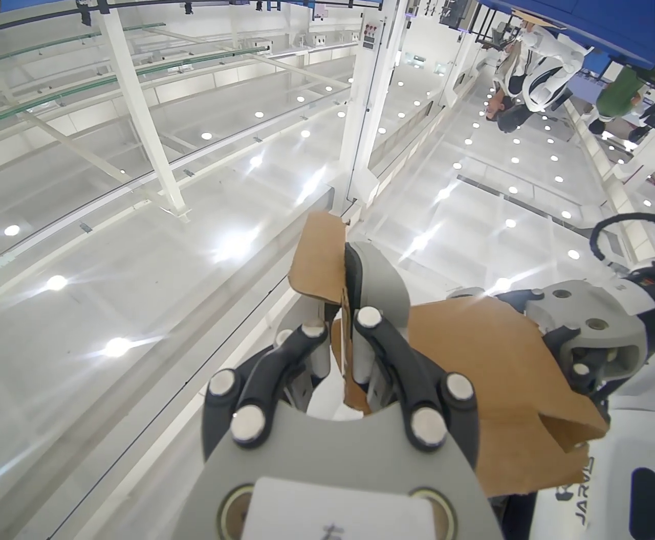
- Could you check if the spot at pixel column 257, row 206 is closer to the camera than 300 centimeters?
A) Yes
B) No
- B)
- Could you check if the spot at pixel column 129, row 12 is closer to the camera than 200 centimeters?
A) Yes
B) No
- B)
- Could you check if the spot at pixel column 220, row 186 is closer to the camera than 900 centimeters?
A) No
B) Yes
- B)
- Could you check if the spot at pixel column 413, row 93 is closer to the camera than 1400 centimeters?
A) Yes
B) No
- A)
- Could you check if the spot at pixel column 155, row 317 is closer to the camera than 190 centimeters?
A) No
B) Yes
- A)
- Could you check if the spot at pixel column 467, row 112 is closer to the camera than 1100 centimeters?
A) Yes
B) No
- A)
